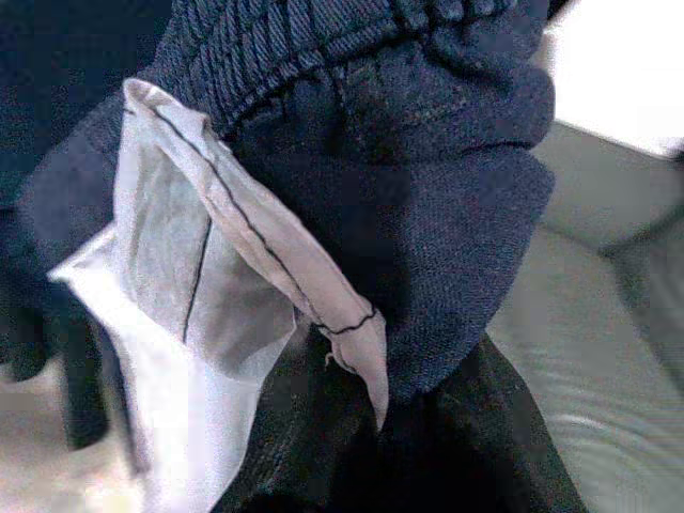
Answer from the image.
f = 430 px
Query: What's the z-distance of the navy garment @ (428, 159) from the camera?
Result: Approximately 7.0 centimeters
